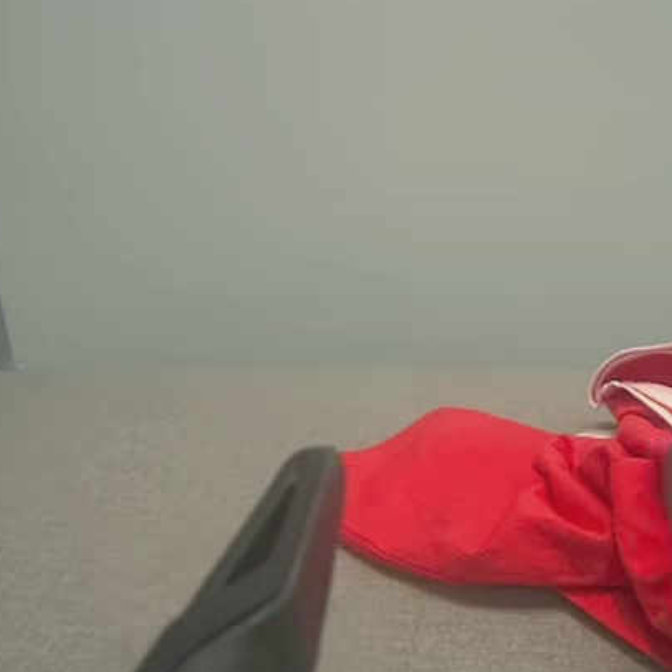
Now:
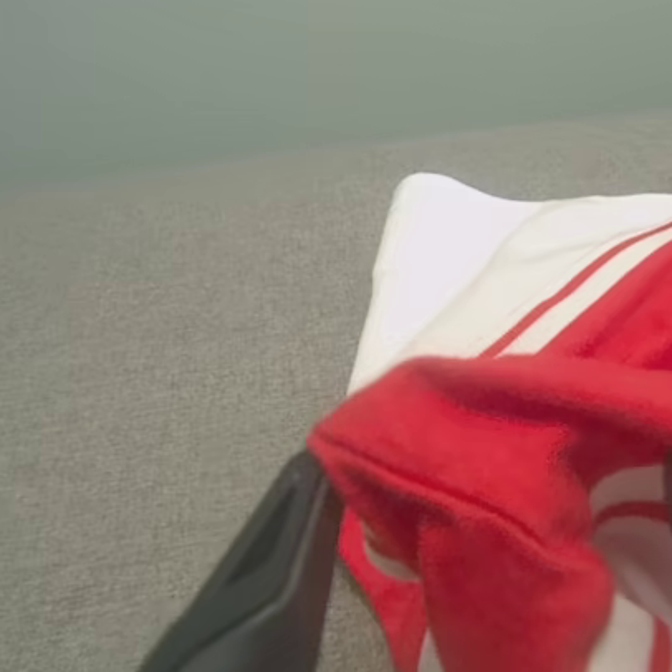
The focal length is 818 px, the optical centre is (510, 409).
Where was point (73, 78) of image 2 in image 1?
[269, 299]
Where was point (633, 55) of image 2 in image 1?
out of view
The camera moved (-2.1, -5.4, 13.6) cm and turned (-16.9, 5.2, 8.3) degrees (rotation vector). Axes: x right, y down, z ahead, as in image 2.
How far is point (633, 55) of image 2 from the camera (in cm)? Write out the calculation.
In image 1: out of view, so can't triangulate
Depth by eye: about 66.4 cm
